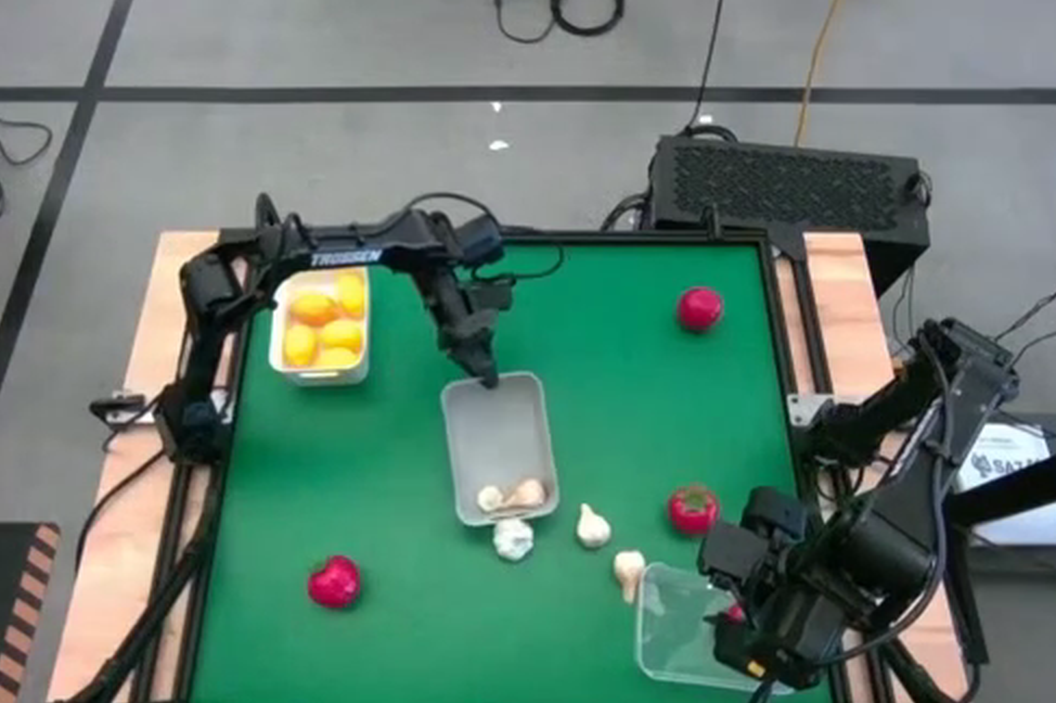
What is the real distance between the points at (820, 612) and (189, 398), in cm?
73.9
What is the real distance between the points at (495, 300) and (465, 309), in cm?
4.4
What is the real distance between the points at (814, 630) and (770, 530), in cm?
18.1
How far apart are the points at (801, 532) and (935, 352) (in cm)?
22.1
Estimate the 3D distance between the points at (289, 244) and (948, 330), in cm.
67.7
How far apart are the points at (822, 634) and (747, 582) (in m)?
0.105
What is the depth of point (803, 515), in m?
0.721
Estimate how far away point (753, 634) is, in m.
0.655
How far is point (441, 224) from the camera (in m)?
0.914
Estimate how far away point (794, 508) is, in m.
0.721
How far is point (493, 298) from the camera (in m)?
0.931
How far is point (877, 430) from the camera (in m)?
0.834
